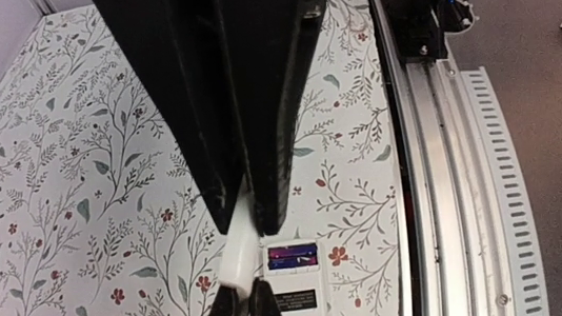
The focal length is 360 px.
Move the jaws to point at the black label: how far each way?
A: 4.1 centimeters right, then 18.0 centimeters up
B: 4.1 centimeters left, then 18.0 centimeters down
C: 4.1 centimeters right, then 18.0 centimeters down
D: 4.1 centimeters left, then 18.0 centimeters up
C
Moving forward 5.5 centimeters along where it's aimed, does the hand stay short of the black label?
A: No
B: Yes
B
